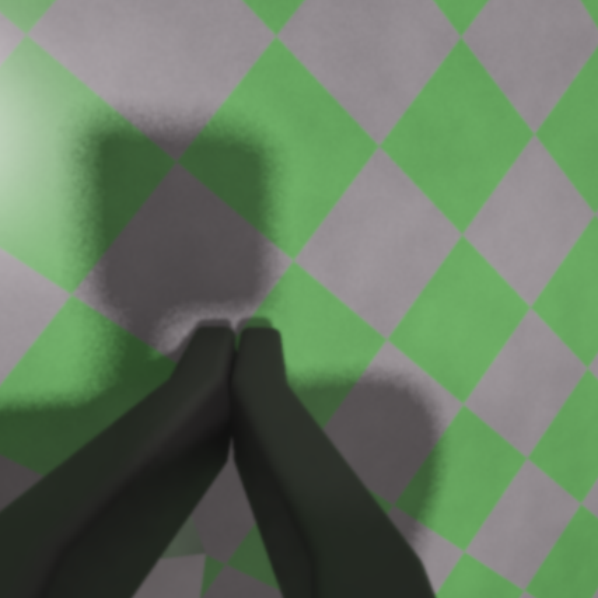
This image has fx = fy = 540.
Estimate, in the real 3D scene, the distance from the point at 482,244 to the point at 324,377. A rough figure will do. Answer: 6 cm
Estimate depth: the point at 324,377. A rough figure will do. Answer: 15 cm
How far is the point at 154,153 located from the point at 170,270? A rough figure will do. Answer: 3 cm
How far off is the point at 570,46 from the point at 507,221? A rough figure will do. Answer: 5 cm
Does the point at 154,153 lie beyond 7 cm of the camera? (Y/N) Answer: Y
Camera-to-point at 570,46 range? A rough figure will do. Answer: 16 cm
